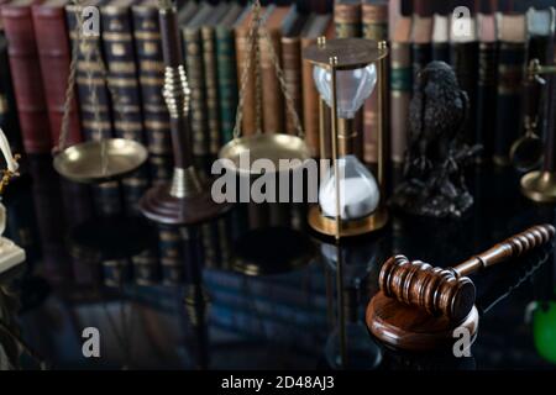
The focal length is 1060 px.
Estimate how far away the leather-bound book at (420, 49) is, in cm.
229.9
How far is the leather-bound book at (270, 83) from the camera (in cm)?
244.5
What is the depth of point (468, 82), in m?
2.293
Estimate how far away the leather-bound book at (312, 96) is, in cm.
243.4
